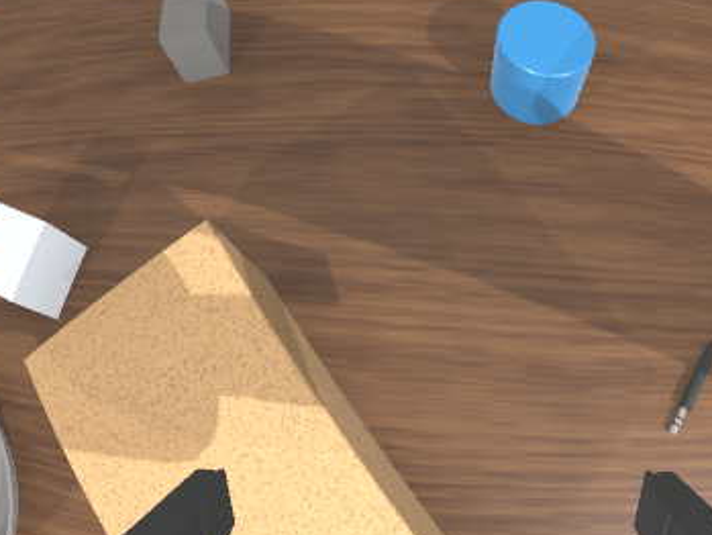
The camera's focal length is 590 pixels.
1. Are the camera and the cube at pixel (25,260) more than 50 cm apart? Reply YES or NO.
NO
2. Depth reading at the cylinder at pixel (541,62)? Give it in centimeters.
25.6 cm
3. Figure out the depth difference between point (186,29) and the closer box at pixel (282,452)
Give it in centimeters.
10.8 cm
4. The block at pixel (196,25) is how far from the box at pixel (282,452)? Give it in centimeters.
22.7 cm
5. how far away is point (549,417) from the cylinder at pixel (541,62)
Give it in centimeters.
16.6 cm
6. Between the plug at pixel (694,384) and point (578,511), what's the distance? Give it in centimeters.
8.1 cm
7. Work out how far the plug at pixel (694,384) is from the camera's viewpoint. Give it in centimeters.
24.2 cm
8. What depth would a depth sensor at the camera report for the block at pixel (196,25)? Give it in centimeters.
29.4 cm
